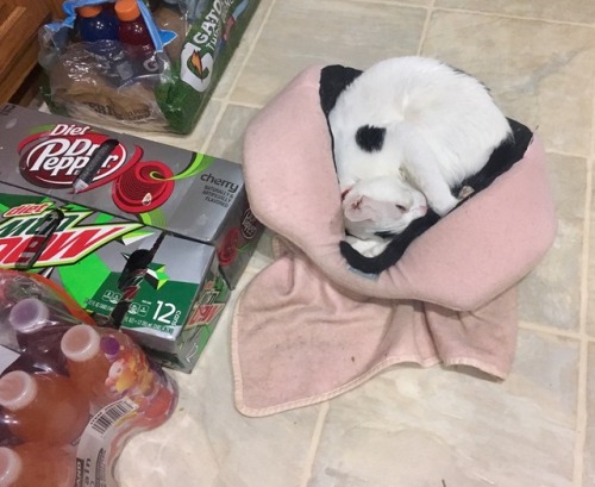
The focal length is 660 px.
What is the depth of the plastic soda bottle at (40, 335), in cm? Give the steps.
Edge pixels: (35, 297), (35, 368)
Actual size ≈ 8.8 cm
Size in pixels = 368 - 297 = 71 px
Depth = focal length * actual size / size in pixels = 660 * 8.8 / 71 = 81.8 cm
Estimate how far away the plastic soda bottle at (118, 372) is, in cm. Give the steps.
Edge pixels: (78, 324), (166, 411)
Actual size ≈ 15.2 cm
Size in pixels = sqrt((166 - 78)^2 + (411 - 324)^2) = 124 px
Depth = focal length * actual size / size in pixels = 660 * 15.2 / 124 = 80.9 cm
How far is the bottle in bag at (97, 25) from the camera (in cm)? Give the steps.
Edge pixels: (76, 22), (117, 22)
Actual size ≈ 7.6 cm
Size in pixels = 117 - 76 = 41 px
Depth = focal length * actual size / size in pixels = 660 * 7.6 / 41 = 122.3 cm
